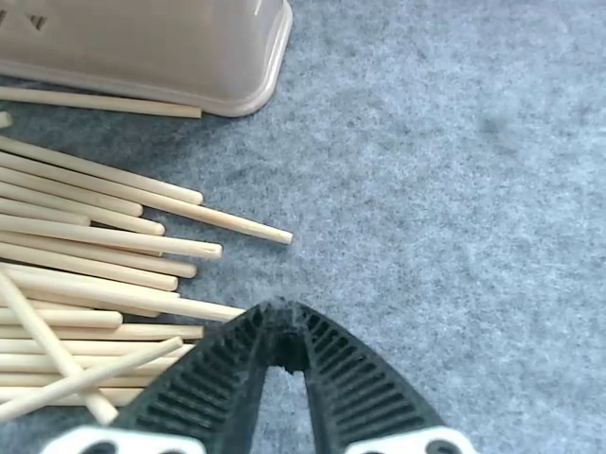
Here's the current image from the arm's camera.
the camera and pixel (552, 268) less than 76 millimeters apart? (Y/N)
N.
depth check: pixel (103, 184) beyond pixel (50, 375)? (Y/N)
Y.
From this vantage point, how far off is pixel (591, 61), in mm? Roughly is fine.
204
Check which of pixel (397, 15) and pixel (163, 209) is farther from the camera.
pixel (397, 15)
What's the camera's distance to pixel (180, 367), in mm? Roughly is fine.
94
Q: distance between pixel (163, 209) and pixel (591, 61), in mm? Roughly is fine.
208
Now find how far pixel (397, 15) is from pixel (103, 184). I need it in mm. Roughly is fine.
157
